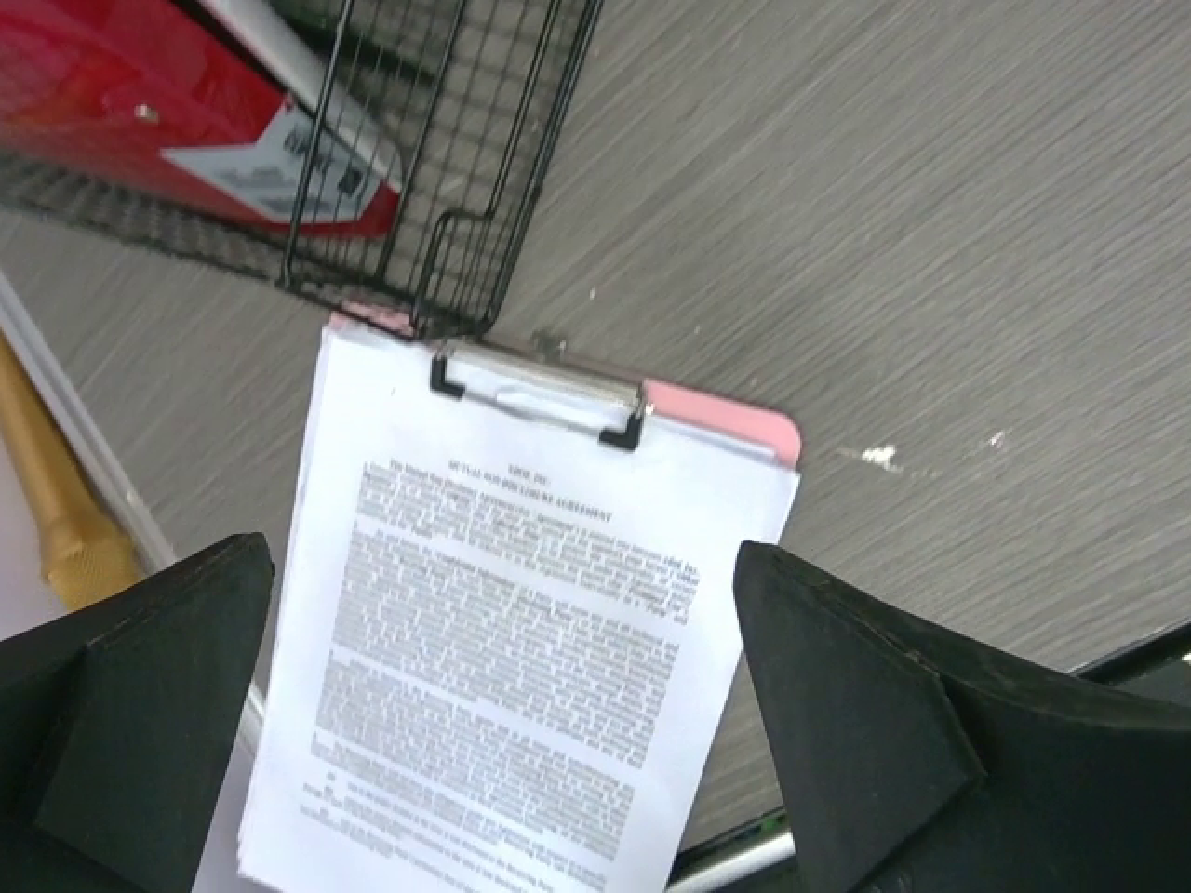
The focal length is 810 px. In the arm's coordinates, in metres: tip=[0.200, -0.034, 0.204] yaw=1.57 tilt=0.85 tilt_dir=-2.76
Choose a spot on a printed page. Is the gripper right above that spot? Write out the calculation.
Printed page: pixel (505, 650)
Where the gripper would land: (688, 453)
Gap right in the picture: about -0.081 m
Gap up in the picture: about -0.093 m
Picture right, in the arm's axes = (cos(yaw), sin(yaw)) = (cos(1.57), sin(1.57)) = (0.001, 1.000)
Picture up, in the arm's axes = (-sin(yaw), cos(yaw)) = (-1.000, 0.001)
Move = gap right * picture right + gap up * picture up = -0.081 * (0.001, 1.000) + (-0.093) * (-1.000, 0.001) = (0.093, -0.081) m
New position = tip + move = (0.200, -0.034) + (0.093, -0.081) = (0.293, -0.115) m
Distance to move = sqrt(0.093^2 + (-0.081)^2) = 0.123 m
Lined up (within 0.02 m)? 0.123 >= 0.02, so no
